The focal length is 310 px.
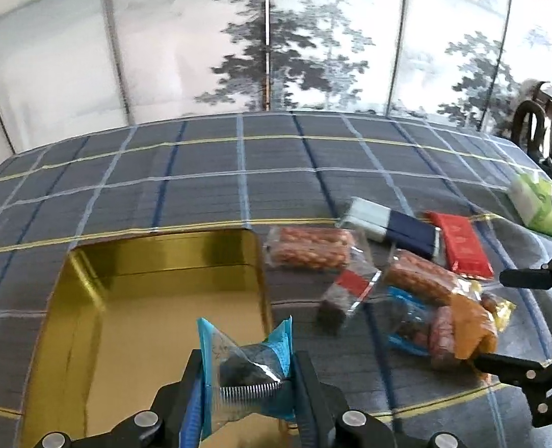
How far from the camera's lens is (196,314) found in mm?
255

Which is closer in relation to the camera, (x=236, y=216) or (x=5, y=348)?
(x=5, y=348)

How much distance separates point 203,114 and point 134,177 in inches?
27.35

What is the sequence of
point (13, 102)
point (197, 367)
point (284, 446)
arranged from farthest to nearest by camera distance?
point (13, 102) → point (284, 446) → point (197, 367)

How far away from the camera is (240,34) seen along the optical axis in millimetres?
861

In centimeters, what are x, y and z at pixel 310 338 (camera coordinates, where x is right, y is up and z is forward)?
(2.9, -9.2, 24.1)

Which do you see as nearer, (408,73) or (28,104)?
(28,104)

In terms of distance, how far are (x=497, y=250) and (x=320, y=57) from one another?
871mm

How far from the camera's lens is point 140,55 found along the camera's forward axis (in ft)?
2.810

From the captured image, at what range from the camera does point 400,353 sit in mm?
231

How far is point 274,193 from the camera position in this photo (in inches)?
15.33

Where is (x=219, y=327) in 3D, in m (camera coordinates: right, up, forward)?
(-0.047, -0.085, 0.246)

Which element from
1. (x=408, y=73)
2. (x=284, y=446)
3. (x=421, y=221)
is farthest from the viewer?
(x=408, y=73)

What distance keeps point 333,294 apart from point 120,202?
0.970ft

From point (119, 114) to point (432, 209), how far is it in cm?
103.5

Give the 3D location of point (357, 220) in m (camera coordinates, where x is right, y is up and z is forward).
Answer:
(0.087, 0.006, 0.332)

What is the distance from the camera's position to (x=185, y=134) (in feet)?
1.726

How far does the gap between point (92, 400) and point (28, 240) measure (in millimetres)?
261

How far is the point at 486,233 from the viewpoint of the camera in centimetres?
35.7

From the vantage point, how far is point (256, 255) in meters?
0.268

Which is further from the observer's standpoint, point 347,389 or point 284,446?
point 347,389

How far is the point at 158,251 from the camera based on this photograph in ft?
0.885

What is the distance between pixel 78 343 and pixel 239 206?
0.231m
